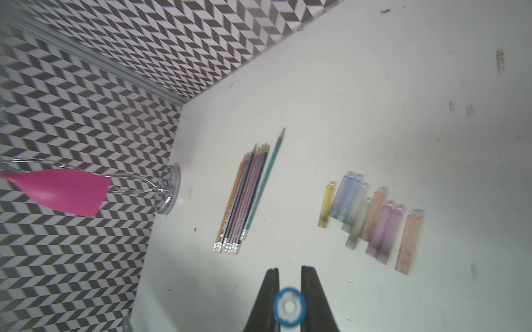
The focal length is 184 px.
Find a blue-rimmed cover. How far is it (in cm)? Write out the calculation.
Location: (288, 307)
Edge pixels: (273, 309), (306, 305)
Span in the image = sqrt((306 - 273)^2 + (309 - 305)^2) = 33 px
Physical span ≈ 1.2 cm
Distance from the camera = focal length * physical span / span in the image = 184 * 1.2 / 33 = 6.7 cm
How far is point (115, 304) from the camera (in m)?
0.593
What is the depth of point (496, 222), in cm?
13.4
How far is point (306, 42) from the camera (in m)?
0.327
